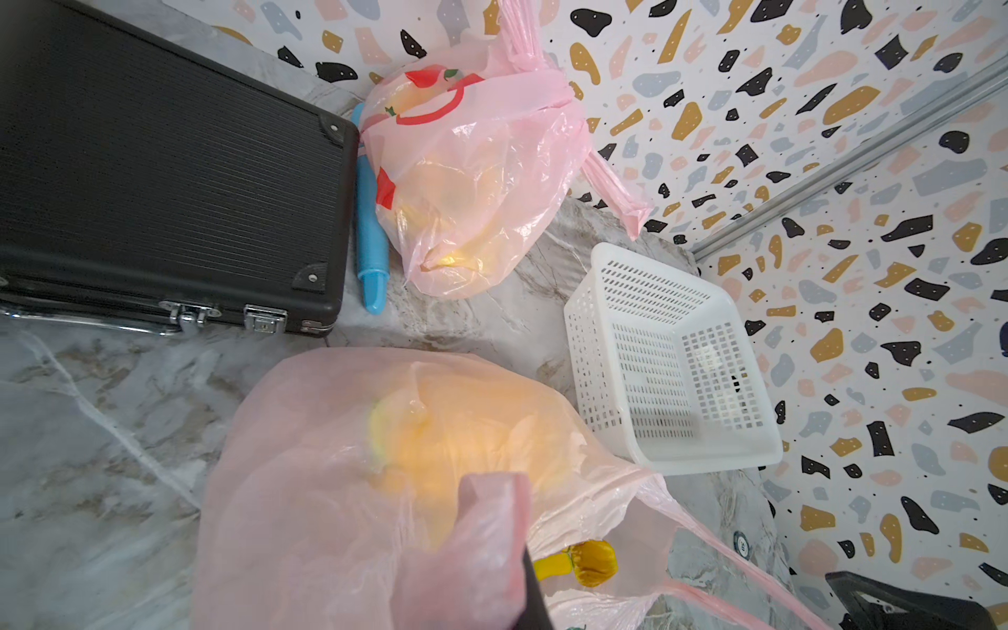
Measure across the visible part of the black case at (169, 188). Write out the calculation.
True span ≈ 21.4 cm
Edge pixels: (158, 331), (181, 48)
Apparent span = √((181 - 158)² + (331 - 48)²) = 284 px
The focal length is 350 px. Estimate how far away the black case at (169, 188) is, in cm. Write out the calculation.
Distance from the camera = focal length · true span / apparent span = 350 · 21.4 / 284 = 26.4 cm
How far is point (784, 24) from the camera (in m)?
0.441
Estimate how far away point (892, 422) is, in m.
0.575
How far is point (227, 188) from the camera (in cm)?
27.0
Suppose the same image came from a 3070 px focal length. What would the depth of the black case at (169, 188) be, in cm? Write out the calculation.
Distance from the camera = focal length · true span / apparent span = 3070 · 21.4 / 284 = 231.3 cm
